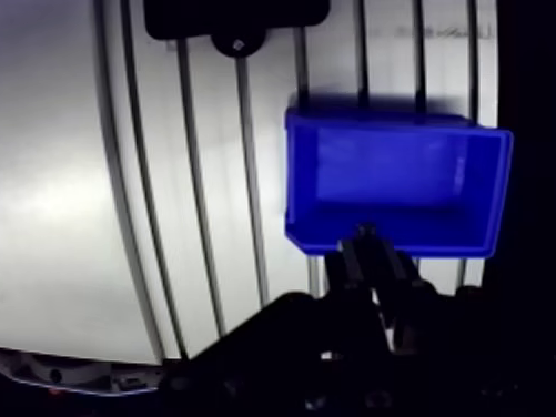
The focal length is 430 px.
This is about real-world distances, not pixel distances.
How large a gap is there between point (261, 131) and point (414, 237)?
0.158 m

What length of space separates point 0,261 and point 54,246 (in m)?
0.091

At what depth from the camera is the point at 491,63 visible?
1.064 ft

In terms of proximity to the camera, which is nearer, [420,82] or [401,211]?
[420,82]

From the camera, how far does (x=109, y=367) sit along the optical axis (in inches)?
18.28

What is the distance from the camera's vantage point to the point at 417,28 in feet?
1.071

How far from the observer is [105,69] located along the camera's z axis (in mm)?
349

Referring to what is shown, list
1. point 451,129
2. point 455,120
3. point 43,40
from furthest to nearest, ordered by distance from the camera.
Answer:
point 43,40 > point 455,120 > point 451,129

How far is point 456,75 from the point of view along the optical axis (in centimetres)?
33.1

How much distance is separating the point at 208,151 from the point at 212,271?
12.3 centimetres

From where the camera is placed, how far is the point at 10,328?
451 millimetres

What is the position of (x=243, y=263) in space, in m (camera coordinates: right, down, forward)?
(-0.033, 0.053, 0.406)

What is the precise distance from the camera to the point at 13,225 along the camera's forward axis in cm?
39.8

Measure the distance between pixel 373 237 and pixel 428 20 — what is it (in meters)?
0.240

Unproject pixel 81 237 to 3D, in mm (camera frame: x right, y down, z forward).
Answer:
(-199, 29, 398)

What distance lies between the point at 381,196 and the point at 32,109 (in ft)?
1.117

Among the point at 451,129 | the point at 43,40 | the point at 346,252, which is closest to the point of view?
the point at 346,252

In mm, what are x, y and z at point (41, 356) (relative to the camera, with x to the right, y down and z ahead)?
(-311, 193, 472)

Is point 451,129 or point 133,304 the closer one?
point 451,129

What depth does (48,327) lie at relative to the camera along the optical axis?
1.453ft

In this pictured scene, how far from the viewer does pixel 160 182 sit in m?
0.383

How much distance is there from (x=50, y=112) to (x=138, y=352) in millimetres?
274

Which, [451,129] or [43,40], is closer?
[451,129]
